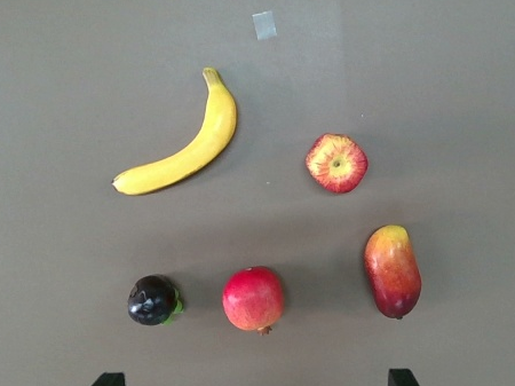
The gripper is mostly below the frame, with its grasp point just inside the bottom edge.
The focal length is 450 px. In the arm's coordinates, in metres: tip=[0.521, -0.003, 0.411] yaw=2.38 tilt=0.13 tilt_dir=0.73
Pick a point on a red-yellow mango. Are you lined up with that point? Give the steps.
Red-yellow mango: pixel (393, 270)
Spot straight below the gripper: (283, 189)
Offset right in the image ≈ 0.134 m
Offset up in the image ≈ -0.095 m
Image right, in the arm's axes = (cos(yaw), sin(yaw)) = (cos(2.38), sin(2.38)) = (-0.724, 0.690)
Image up, in the arm's axes = (-sin(yaw), cos(yaw)) = (-0.690, -0.724)
Move = offset right * image right + offset up * image up = 0.134 * (-0.724, 0.690) + (-0.095) * (-0.690, -0.724) = (-0.031, 0.161) m
Goal = tip + move = (0.521, -0.003) + (-0.031, 0.161) = (0.490, 0.158) m
Length of the move = sqrt((-0.031)^2 + 0.161^2) = 0.164 m
Lined up (within 0.02 m)? 0.164 >= 0.02, so no
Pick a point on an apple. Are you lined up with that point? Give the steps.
Apple: pixel (337, 163)
Spot straight below the gripper: (283, 189)
Offset right in the image ≈ 0.063 m
Offset up in the image ≈ 0.040 m
Image right, in the arm's axes = (cos(yaw), sin(yaw)) = (cos(2.38), sin(2.38)) = (-0.724, 0.690)
Image up, in the arm's axes = (-sin(yaw), cos(yaw)) = (-0.690, -0.724)
Move = offset right * image right + offset up * image up = 0.063 * (-0.724, 0.690) + 0.040 * (-0.690, -0.724) = (-0.073, 0.015) m
Goal = tip + move = (0.521, -0.003) + (-0.073, 0.015) = (0.448, 0.012) m
Length of the move = sqrt((-0.073)^2 + 0.015^2) = 0.075 m
Lined up (within 0.02 m)? 0.075 >= 0.02, so no
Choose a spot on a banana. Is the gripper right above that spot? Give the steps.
Banana: pixel (201, 151)
Spot straight below the gripper: (283, 189)
Offset right in the image ≈ -0.095 m
Offset up in the image ≈ 0.053 m
Image right, in the arm's axes = (cos(yaw), sin(yaw)) = (cos(2.38), sin(2.38)) = (-0.724, 0.690)
Image up, in the arm's axes = (-sin(yaw), cos(yaw)) = (-0.690, -0.724)
Move = offset right * image right + offset up * image up = -0.095 * (-0.724, 0.690) + 0.053 * (-0.690, -0.724) = (0.032, -0.104) m
Goal = tip + move = (0.521, -0.003) + (0.032, -0.104) = (0.553, -0.107) m
Length of the move = sqrt(0.032^2 + (-0.104)^2) = 0.109 m
Lined up (within 0.02 m)? 0.109 >= 0.02, so no
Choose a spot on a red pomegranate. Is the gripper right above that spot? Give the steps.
Red pomegranate: pixel (253, 299)
Spot straight below the gripper: (283, 189)
Offset right in the image ≈ -0.038 m
Offset up in the image ≈ -0.124 m
Image right, in the arm's axes = (cos(yaw), sin(yaw)) = (cos(2.38), sin(2.38)) = (-0.724, 0.690)
Image up, in the arm's axes = (-sin(yaw), cos(yaw)) = (-0.690, -0.724)
Move = offset right * image right + offset up * image up = -0.038 * (-0.724, 0.690) + (-0.124) * (-0.690, -0.724) = (0.113, 0.064) m
Goal = tip + move = (0.521, -0.003) + (0.113, 0.064) = (0.634, 0.061) m
Length of the move = sqrt(0.113^2 + 0.064^2) = 0.130 m
Lined up (within 0.02 m)? 0.130 >= 0.02, so no
